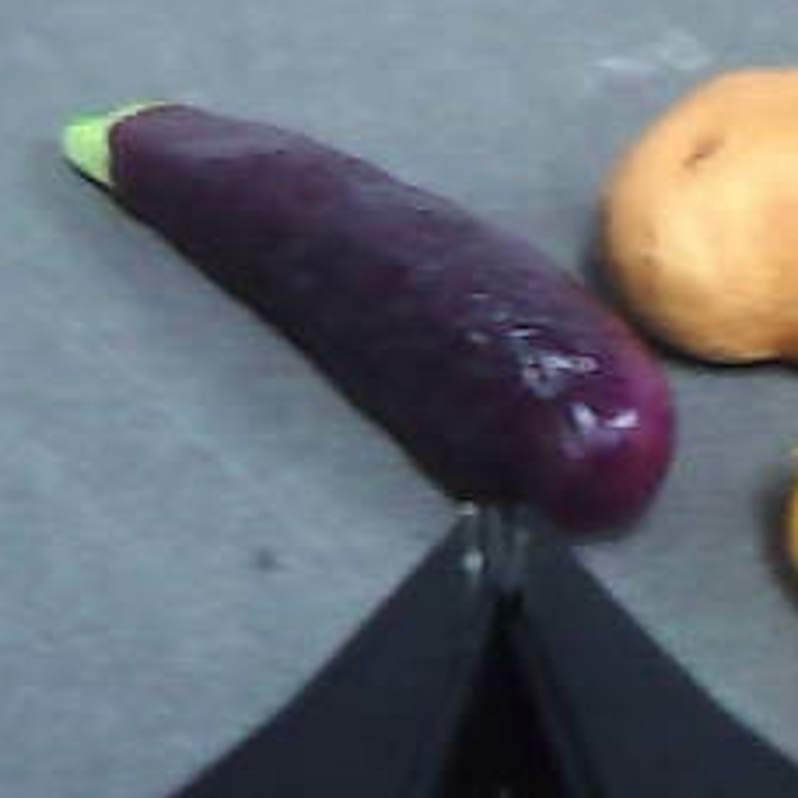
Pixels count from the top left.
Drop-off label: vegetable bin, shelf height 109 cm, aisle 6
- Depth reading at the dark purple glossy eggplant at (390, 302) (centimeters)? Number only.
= 28.9
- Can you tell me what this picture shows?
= A glossy purple eggplant with a green tip lies on a grey surface by the tips of a dark gripper, with a tan, potato-like object and a sliver of something yellow at the right edge.
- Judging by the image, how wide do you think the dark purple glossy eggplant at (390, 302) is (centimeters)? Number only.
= 4.2
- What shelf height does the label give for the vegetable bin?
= The label gives a shelf height of 109 cm.
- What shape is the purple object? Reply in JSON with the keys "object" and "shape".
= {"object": "purple object", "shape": "elongated with a rounded end"}
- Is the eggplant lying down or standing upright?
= The eggplant is lying down on its side.
